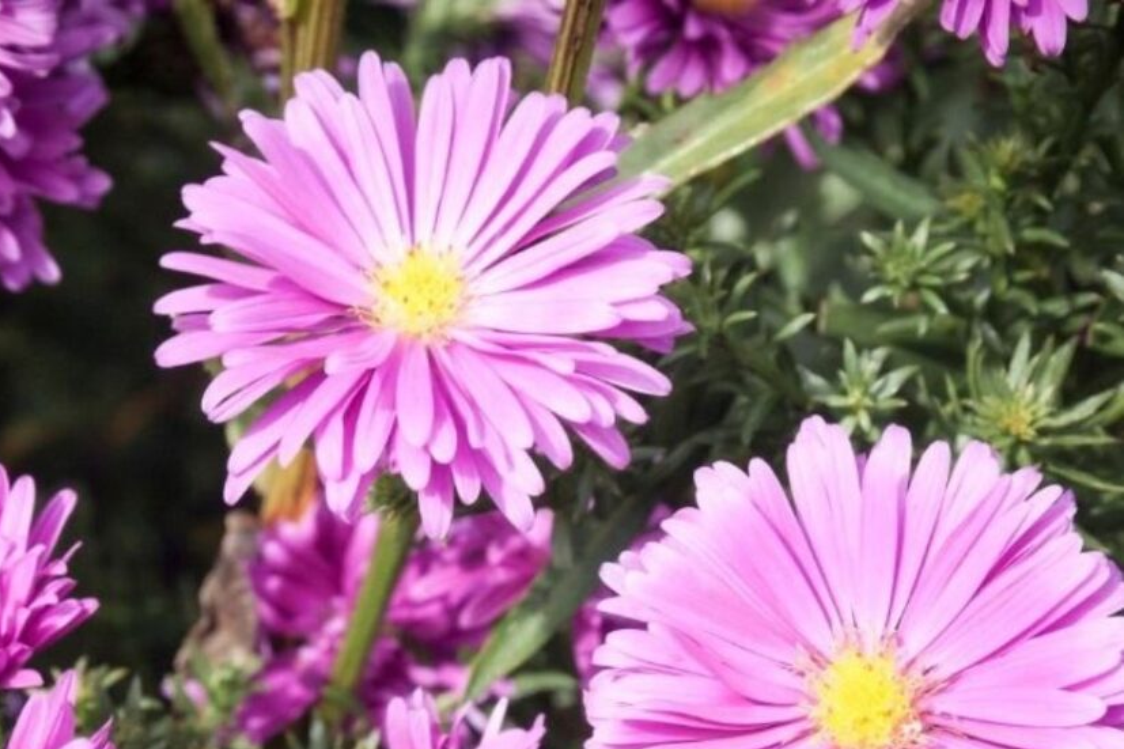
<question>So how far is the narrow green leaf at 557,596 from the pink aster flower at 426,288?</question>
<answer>Roughly 3.0 centimetres</answer>
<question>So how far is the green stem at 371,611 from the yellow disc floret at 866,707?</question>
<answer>Roughly 4.8 centimetres</answer>
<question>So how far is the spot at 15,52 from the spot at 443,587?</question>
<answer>Roughly 5.1 centimetres</answer>
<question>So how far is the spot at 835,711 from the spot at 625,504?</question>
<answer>Roughly 3.1 centimetres</answer>
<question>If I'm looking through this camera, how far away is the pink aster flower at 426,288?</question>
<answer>Roughly 21.5 centimetres</answer>
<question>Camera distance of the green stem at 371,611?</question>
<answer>Roughly 24.4 centimetres</answer>
